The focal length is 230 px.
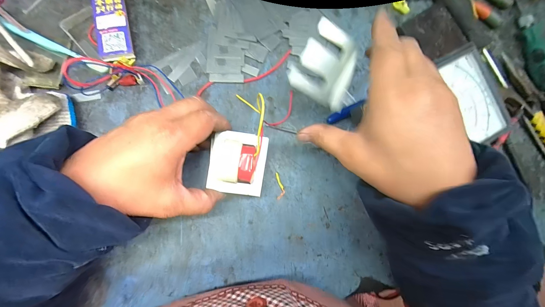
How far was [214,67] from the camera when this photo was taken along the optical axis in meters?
0.30

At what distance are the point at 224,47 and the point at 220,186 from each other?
184 millimetres

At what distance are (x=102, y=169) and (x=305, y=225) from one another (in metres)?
0.22

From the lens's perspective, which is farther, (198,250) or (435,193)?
(198,250)

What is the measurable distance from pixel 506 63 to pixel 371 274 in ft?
1.21

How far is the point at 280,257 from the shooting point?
0.925ft

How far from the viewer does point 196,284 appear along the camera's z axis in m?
0.27

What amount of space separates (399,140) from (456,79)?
178 millimetres

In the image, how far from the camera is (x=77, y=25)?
28.7 centimetres

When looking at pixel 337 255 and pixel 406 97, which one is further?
pixel 337 255

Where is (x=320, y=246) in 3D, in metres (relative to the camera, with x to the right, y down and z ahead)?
(0.059, 0.116, 0.288)

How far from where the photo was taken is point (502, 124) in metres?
0.28

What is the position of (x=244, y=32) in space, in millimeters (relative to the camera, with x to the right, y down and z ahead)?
(-38, -161, 309)

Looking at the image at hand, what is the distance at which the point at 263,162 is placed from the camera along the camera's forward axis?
0.858 feet

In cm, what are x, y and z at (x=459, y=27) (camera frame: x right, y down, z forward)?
(26.8, -18.1, 33.3)

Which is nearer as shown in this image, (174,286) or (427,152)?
(427,152)

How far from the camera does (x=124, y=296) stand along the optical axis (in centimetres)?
25.9

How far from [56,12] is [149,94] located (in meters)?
0.15

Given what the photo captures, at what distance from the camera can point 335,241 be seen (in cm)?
29.1

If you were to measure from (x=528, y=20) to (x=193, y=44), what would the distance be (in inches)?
19.45

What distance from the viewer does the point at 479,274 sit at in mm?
175
